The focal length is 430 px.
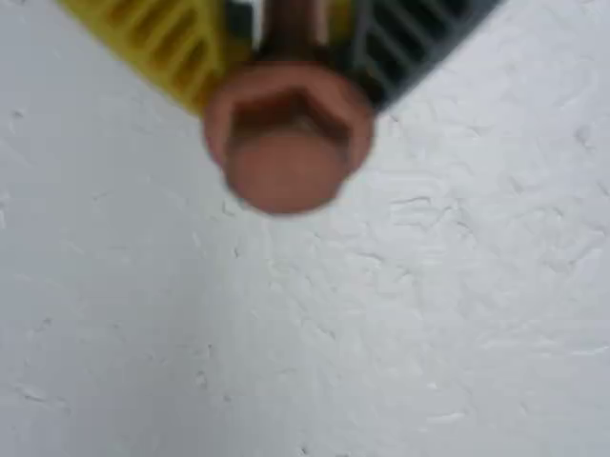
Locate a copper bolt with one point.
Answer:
(287, 143)

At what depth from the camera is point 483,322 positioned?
0.840 ft

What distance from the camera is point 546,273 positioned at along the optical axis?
0.838 ft

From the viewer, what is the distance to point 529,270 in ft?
0.847
